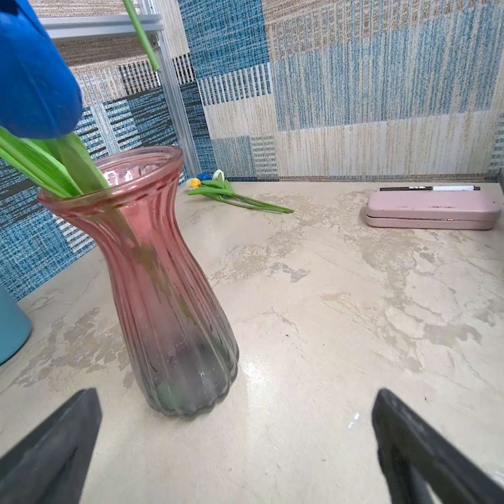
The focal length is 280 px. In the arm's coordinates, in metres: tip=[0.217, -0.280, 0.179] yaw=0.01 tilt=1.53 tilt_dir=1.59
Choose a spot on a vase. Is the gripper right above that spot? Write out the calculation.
Vase: pixel (177, 331)
Going straight down, the gripper lands: below the picture
Offset right in the picture ≈ -0.060 m
Offset up in the picture ≈ 0.111 m
Picture right, in the arm's axes = (cos(yaw), sin(yaw)) = (cos(0.01), sin(0.01)) = (1.000, 0.010)
Picture up, in the arm's axes = (-sin(yaw), cos(yaw)) = (-0.010, 1.000)
Move = offset right · picture right + offset up · picture up = -0.060 · (1.000, 0.010) + 0.111 · (-0.010, 1.000) = (-0.061, 0.110) m
Target = tip + move = (0.217, -0.280) + (-0.061, 0.110) = (0.156, -0.170) m
Distance to move = √((-0.061)² + 0.110²) = 0.126 m
Lined up (within 0.02 m)? 0.126 ≥ 0.02, so no
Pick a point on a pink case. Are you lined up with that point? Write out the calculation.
Pink case: pixel (395, 208)
Going straight down, the gripper lands: below the picture
Offset right in the picture ≈ 0.235 m
Offset up in the picture ≈ 0.350 m
Picture right, in the arm's axes = (cos(yaw), sin(yaw)) = (cos(0.01), sin(0.01)) = (1.000, 0.010)
Picture up, in the arm's axes = (-sin(yaw), cos(yaw)) = (-0.010, 1.000)
Move = offset right · picture right + offset up · picture up = 0.235 · (1.000, 0.010) + 0.350 · (-0.010, 1.000) = (0.231, 0.352) m
Target = tip + move = (0.217, -0.280) + (0.231, 0.352) = (0.448, 0.072) m
Distance to move = √(0.231² + 0.352²) = 0.421 m
Lined up (within 0.02 m)? 0.421 ≥ 0.02, so no
